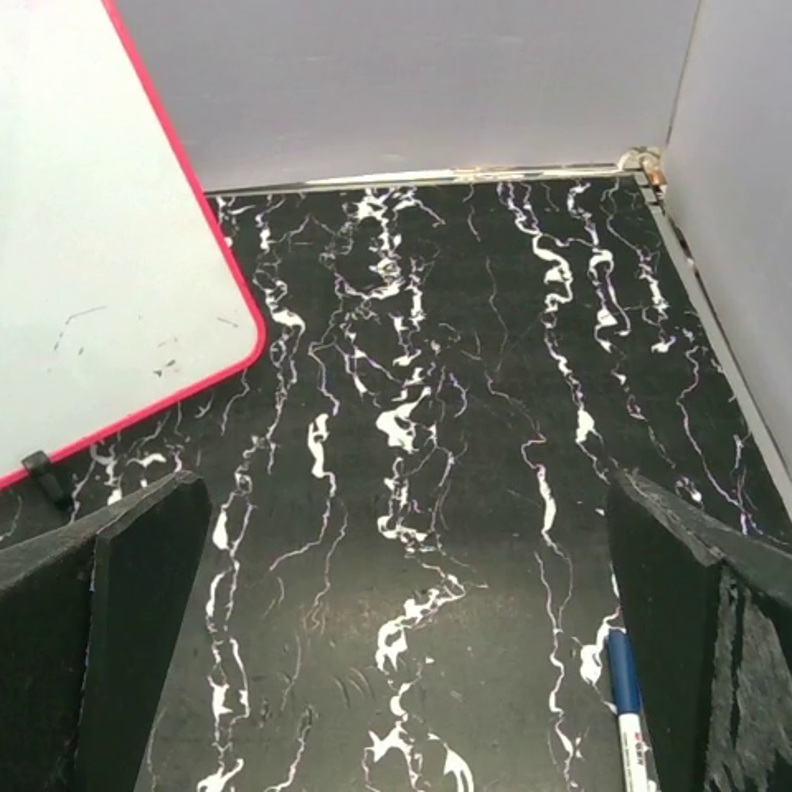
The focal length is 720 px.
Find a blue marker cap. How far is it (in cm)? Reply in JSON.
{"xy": [616, 667], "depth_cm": 37.1}
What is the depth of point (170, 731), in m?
0.354
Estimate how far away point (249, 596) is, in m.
0.401
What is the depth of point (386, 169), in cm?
68.8
